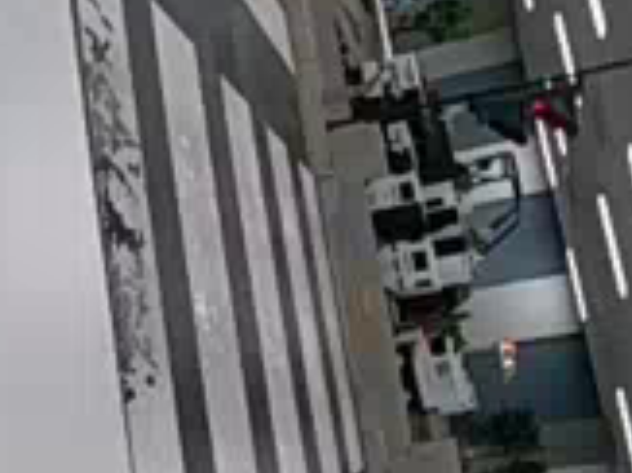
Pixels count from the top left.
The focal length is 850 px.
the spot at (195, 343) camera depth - 3.12 meters
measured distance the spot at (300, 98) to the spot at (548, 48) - 6.32 meters
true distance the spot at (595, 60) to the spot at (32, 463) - 9.80 meters
